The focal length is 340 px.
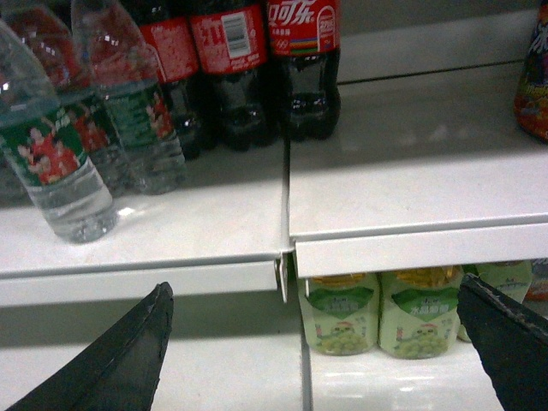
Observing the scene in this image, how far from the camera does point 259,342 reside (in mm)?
510

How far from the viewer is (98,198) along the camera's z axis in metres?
0.339

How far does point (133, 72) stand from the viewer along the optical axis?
1.074 feet

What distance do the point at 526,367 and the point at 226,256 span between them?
24.8 centimetres

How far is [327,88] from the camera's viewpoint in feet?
1.360

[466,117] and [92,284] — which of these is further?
[466,117]

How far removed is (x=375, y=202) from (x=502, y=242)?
10.8cm

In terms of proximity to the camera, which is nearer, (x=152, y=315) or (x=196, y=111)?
(x=152, y=315)

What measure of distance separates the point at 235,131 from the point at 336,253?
216mm

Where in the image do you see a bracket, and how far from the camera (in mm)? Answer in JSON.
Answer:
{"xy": [284, 273], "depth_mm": 312}

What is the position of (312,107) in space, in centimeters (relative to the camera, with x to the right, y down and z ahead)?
(3.9, -12.6, 41.1)

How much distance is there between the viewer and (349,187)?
0.345 meters

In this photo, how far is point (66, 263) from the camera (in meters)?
0.316

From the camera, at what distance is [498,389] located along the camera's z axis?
0.278 feet

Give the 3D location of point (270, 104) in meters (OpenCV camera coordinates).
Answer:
(-0.011, -0.136, 0.429)

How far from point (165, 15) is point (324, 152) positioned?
22.6 cm

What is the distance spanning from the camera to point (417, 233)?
287mm

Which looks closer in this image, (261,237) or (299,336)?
(261,237)
